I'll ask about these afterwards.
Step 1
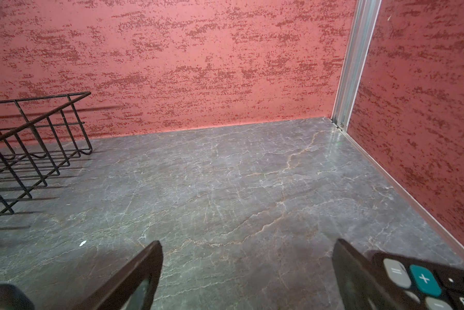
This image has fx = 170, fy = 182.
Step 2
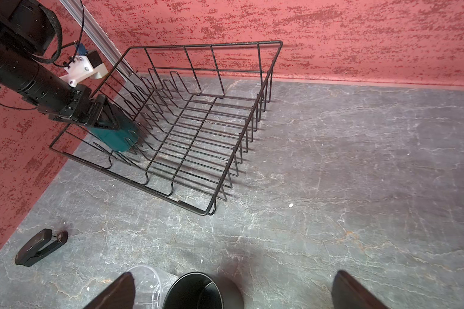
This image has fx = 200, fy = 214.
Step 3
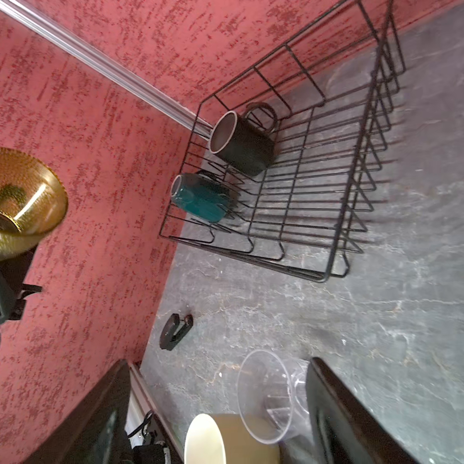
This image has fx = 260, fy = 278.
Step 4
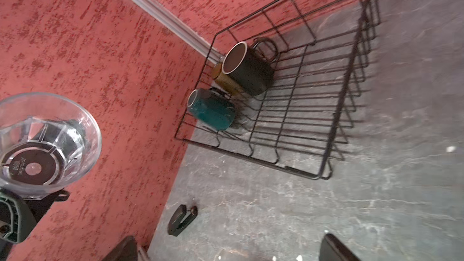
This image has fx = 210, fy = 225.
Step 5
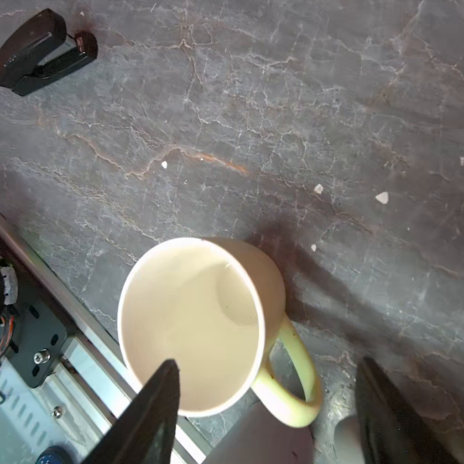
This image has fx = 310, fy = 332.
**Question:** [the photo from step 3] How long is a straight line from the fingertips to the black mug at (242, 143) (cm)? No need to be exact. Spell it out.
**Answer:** forty-two centimetres

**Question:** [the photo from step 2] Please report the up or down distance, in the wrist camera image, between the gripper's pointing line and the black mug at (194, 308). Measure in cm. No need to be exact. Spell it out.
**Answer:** down twenty-three centimetres

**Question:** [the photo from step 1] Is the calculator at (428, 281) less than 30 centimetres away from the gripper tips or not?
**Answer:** yes

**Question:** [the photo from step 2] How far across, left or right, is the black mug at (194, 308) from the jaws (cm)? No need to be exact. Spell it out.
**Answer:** left six centimetres

